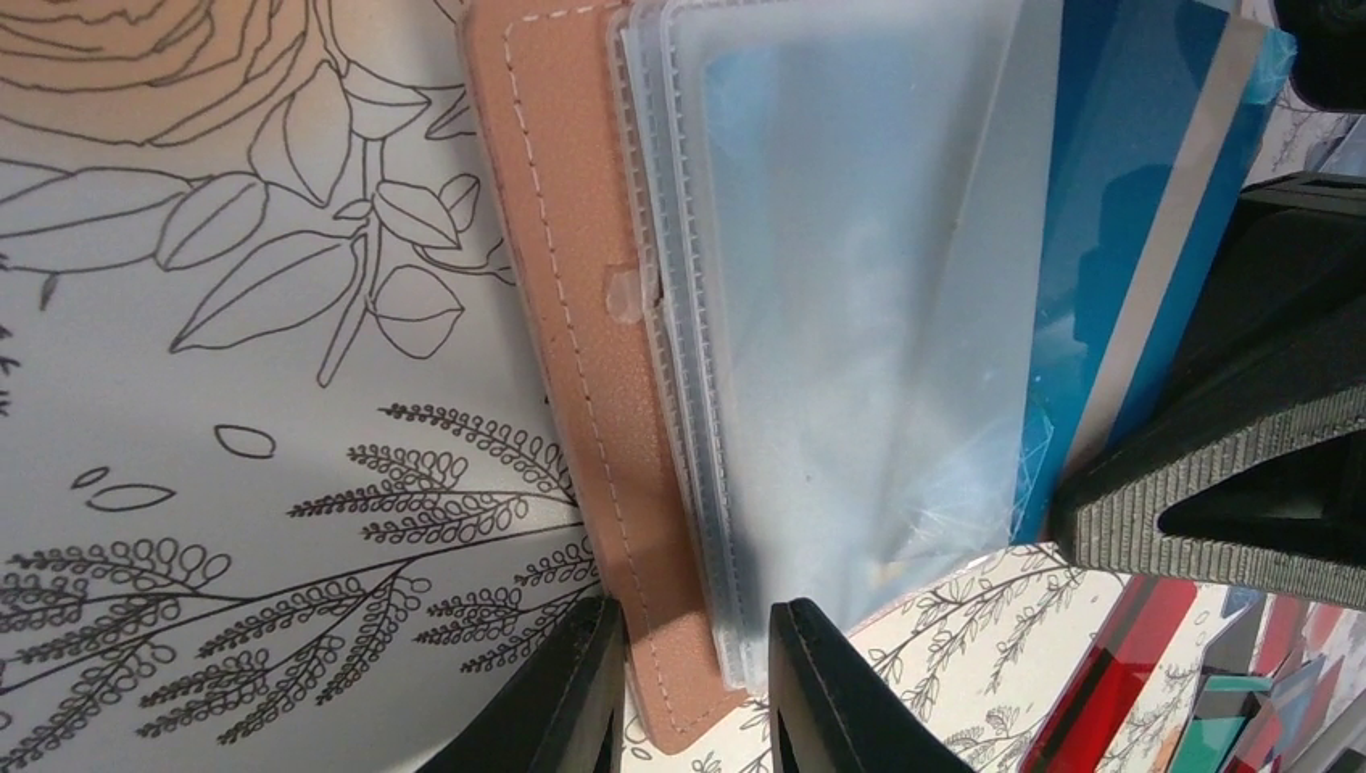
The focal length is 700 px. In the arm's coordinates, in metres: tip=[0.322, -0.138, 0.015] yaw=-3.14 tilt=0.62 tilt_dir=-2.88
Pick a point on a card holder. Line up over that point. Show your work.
Card holder: at (533, 39)
Going straight down, the gripper lands at: (676, 616)
Error right in the picture: about -0.016 m
Error up in the picture: about 0.074 m
Picture right, in the arm's axes = (cos(yaw), sin(yaw)) = (cos(-3.14), sin(-3.14)) = (-1.000, -0.002)
Picture up, in the arm's axes = (-sin(yaw), cos(yaw)) = (0.002, -1.000)
Move = error right * picture right + error up * picture up = -0.016 * (-1.000, -0.002) + 0.074 * (0.002, -1.000) = (0.016, -0.074) m
New position = tip + move = (0.322, -0.138) + (0.016, -0.074) = (0.338, -0.212) m
Distance to move = sqrt(0.016^2 + (-0.074)^2) = 0.076 m
Lined up already (within 0.02 m)? 0.076 >= 0.02, so no
